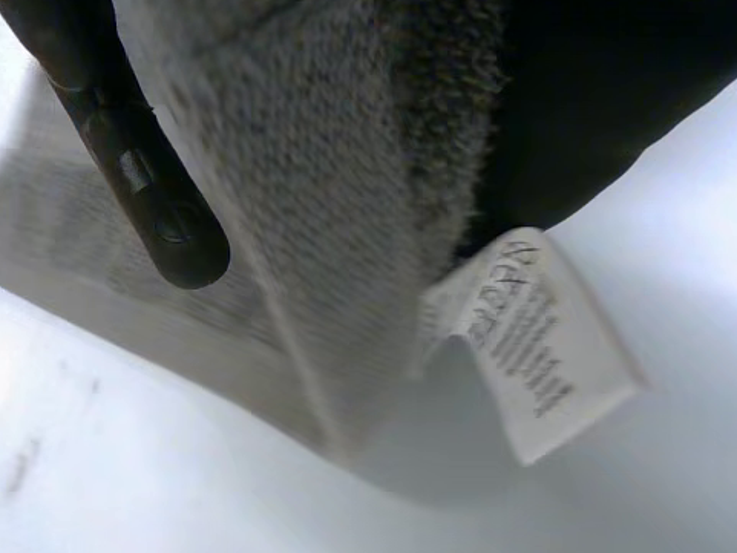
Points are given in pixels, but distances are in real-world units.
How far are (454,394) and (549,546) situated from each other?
0.049m

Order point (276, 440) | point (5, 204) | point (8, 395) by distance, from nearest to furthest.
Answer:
point (276, 440), point (8, 395), point (5, 204)

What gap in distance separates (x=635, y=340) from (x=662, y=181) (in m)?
0.050

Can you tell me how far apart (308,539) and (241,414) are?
0.163 feet

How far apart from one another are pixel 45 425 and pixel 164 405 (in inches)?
2.48

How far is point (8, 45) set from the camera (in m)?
0.365

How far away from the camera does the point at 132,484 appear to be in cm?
22.1

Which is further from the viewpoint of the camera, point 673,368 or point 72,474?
point 72,474

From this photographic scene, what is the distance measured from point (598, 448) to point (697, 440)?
0.083ft

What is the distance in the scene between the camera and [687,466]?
16.2 centimetres

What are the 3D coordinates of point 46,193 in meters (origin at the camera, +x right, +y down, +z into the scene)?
(-0.164, -0.042, 0.301)

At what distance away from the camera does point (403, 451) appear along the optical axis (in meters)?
0.186

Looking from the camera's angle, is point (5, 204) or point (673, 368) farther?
point (5, 204)

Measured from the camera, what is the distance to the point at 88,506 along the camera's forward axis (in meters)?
0.226

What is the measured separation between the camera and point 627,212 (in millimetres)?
185

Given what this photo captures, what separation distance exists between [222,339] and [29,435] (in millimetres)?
102

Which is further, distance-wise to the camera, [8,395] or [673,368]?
[8,395]

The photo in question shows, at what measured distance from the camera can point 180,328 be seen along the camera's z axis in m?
0.237

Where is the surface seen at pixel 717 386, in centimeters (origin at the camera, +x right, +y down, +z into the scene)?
(9.5, 3.0, 16.6)

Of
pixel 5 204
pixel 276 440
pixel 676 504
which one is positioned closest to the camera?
pixel 676 504

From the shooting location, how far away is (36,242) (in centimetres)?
29.3

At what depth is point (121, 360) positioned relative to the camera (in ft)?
0.803

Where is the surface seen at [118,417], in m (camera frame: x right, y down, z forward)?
(-0.099, 0.056, 0.235)
